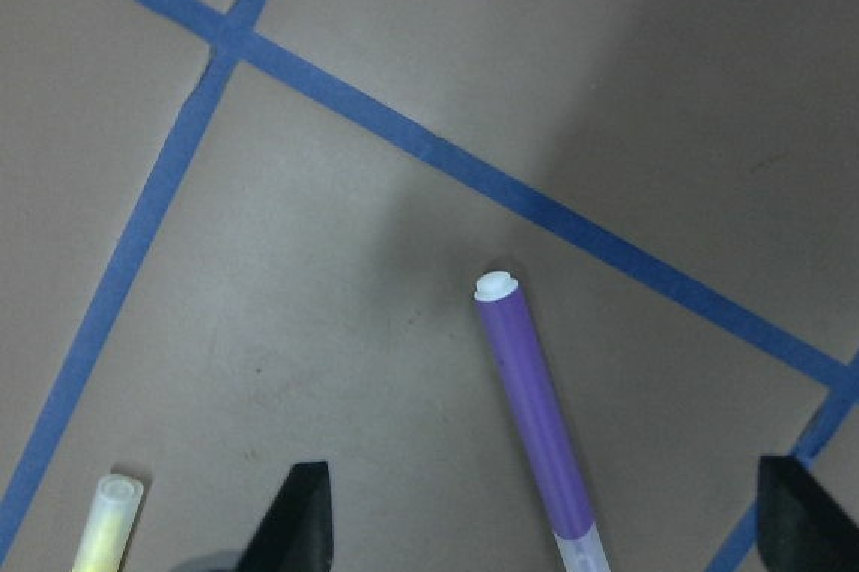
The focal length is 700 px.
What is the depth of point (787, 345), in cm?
24.3
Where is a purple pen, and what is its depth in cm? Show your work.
Pixel: (500, 297)
Endpoints: (522, 436), (564, 422)
Size in the image = sqrt((564 - 522)^2 + (436 - 422)^2) = 44 px
Physical size ≈ 1.5 cm
Distance = focal length * physical size / size in the image = 700 * 1.5 / 44 = 23.9 cm
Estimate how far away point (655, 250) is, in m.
0.237
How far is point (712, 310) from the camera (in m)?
0.241
